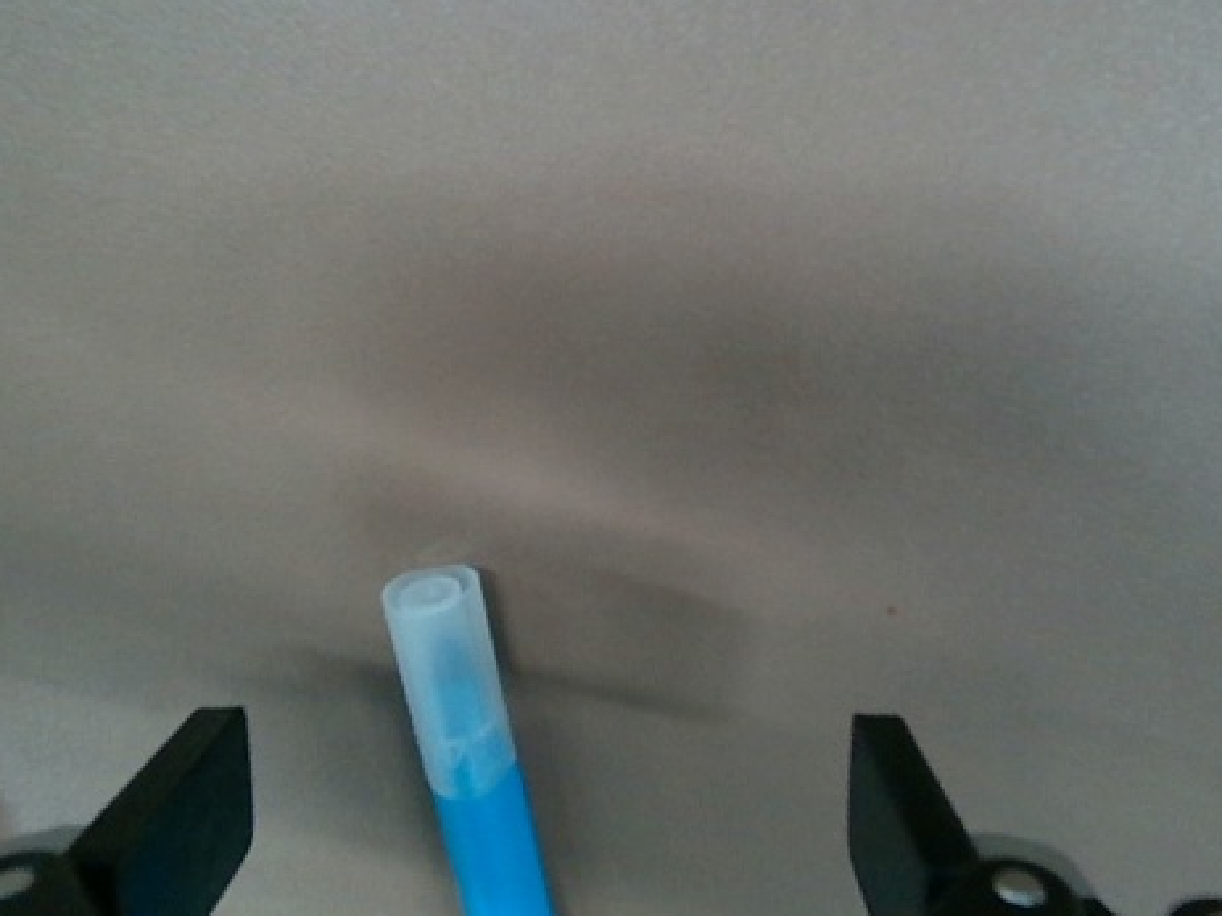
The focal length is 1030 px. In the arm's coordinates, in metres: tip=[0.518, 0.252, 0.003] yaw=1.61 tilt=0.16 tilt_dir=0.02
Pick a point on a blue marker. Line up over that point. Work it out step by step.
Blue marker: pixel (479, 814)
Spot straight below the gripper: (565, 701)
Error right in the picture ≈ -0.015 m
Error up in the picture ≈ -0.014 m
Picture right, in the arm's axes = (cos(yaw), sin(yaw)) = (cos(1.61), sin(1.61)) = (-0.039, 0.999)
Picture up, in the arm's axes = (-sin(yaw), cos(yaw)) = (-0.999, -0.039)
Move = error right × picture right + error up × picture up = -0.015 × (-0.039, 0.999) + (-0.014) × (-0.999, -0.039) = (0.015, -0.014) m
Goal = tip + move = (0.518, 0.252) + (0.015, -0.014) = (0.533, 0.238) m
Distance to move = √(0.015² + (-0.014)²) = 0.021 m
Lined up already (within 0.02 m)? 0.021 ≥ 0.02, so no
